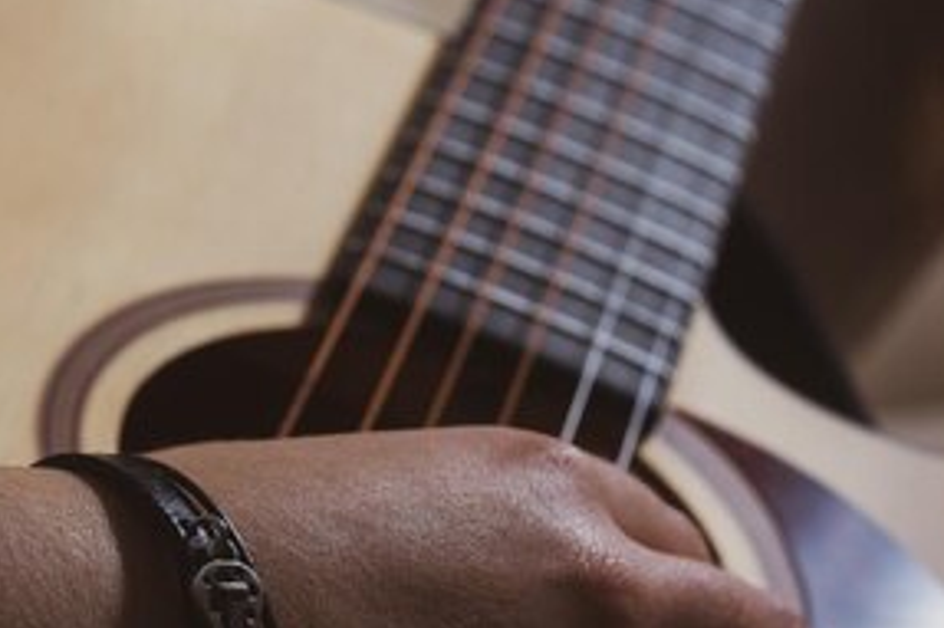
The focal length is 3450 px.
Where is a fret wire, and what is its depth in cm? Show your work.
Location: (570, 235)
Opposite edges: (402, 215), (705, 251)
Size in pixels = √((705 − 402)² + (251 − 215)²) = 305 px
Physical size ≈ 5.6 cm
Depth = focal length × physical size / size in pixels = 3450 × 5.6 / 305 = 63.3 cm
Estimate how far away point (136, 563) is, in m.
0.472
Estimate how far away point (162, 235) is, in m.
0.606
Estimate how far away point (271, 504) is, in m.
0.491
